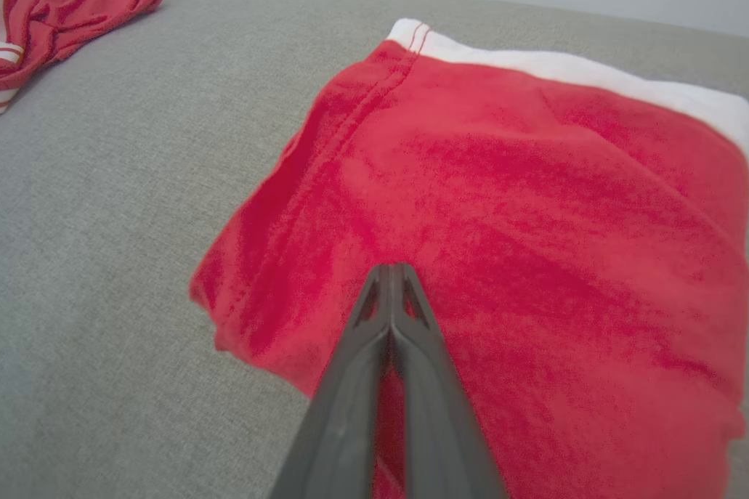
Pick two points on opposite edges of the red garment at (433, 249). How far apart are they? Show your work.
Physical span ≈ 16.2 cm
Edge pixels: (244, 203), (746, 326)
Span in pixels = sqrt((746 - 244)^2 + (326 - 203)^2) = 517 px
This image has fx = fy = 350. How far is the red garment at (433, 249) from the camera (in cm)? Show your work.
Distance = focal length * physical span / span in pixels = 350 * 16.2 / 517 = 11.0 cm
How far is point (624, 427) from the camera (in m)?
0.090
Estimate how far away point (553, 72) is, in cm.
12.9
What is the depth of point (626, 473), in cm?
8.6
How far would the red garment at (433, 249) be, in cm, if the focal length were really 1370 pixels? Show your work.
Distance = focal length * physical span / span in pixels = 1370 * 16.2 / 517 = 42.9 cm
